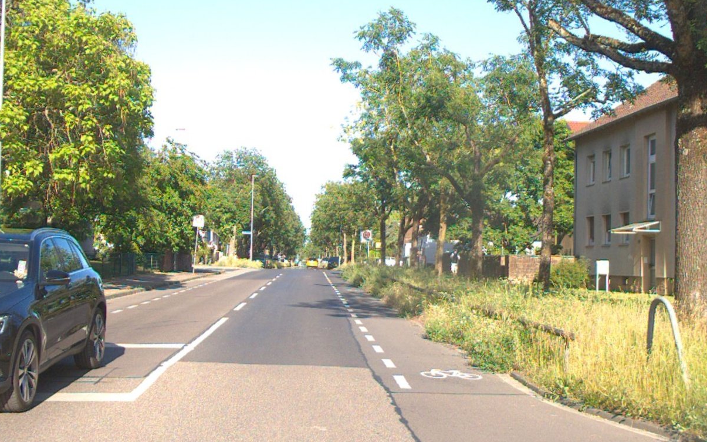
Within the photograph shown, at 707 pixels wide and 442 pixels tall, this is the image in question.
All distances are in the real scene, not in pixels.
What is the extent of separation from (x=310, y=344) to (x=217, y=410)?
616cm

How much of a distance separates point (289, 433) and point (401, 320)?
13.6 m

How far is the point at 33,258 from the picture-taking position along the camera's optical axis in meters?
10.5

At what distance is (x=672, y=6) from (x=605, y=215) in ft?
107

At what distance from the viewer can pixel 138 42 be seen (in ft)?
88.1

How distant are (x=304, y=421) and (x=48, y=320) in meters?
2.85

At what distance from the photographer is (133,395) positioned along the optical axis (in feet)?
30.1

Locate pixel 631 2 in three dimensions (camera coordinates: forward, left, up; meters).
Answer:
(14.44, -4.18, 3.13)

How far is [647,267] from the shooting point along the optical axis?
38.4m

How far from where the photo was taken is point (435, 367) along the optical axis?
40.0 ft

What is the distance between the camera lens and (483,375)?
11686 millimetres

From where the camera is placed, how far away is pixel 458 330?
16.5 metres

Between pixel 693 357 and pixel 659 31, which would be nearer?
pixel 693 357

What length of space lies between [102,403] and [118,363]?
2.72 m

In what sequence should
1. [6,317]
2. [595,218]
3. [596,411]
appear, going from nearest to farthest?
[6,317] < [596,411] < [595,218]

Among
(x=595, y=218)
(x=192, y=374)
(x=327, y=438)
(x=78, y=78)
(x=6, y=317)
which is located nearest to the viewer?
(x=327, y=438)

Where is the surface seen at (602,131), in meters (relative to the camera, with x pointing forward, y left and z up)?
(43.66, -11.36, 3.91)

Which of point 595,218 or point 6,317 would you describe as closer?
point 6,317

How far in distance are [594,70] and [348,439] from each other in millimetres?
17799

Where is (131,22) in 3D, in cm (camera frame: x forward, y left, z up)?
(2650, 622, 532)

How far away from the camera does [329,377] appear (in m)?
10.9

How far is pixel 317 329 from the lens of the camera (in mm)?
17585
